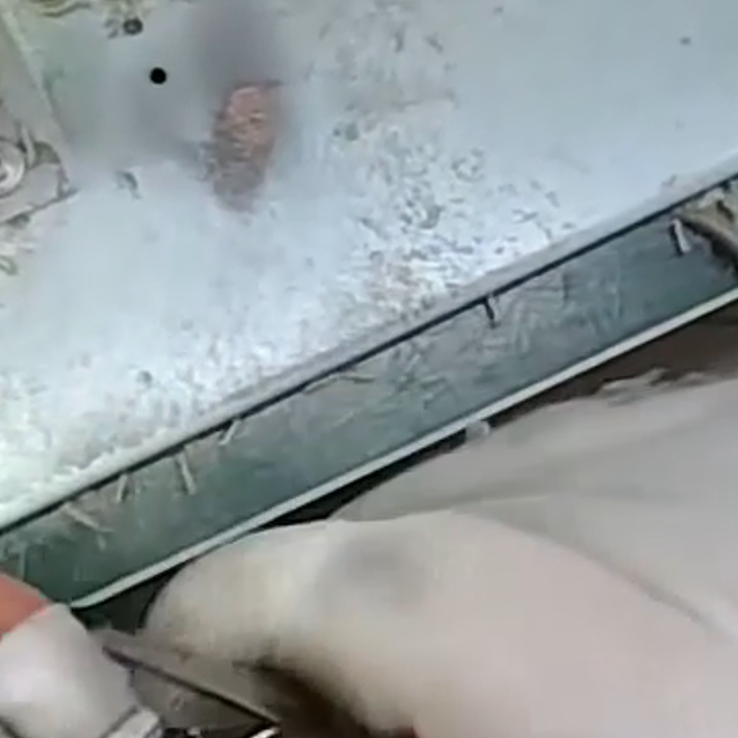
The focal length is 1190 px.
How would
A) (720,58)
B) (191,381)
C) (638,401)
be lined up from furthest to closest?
(720,58)
(191,381)
(638,401)

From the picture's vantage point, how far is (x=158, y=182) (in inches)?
9.74

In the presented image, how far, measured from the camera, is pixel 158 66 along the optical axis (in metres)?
0.250

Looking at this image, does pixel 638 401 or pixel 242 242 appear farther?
pixel 242 242

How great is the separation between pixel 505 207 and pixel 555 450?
0.106 metres

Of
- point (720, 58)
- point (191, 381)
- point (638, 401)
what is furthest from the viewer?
point (720, 58)

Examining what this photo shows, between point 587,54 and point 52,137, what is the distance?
0.120 metres

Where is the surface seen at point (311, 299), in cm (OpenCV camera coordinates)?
(-1.2, -1.5, 24.9)

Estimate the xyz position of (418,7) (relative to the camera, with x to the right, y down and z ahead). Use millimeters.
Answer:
(11, -80, 260)

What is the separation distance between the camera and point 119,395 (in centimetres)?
24.0

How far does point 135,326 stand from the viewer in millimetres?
243

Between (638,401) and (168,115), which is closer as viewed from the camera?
(638,401)

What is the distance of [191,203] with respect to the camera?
0.248m

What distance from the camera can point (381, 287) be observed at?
25.1 cm

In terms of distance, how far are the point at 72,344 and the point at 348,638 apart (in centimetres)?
14.1

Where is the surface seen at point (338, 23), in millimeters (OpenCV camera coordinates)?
(-7, -76, 258)

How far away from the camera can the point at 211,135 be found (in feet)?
0.821

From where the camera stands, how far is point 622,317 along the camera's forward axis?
274 millimetres

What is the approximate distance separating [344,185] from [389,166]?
1.1cm

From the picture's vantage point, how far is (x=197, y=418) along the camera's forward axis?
24.3 centimetres

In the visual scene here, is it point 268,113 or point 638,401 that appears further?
point 268,113

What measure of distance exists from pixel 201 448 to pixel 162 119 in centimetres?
7.1

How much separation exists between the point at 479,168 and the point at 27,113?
0.317ft
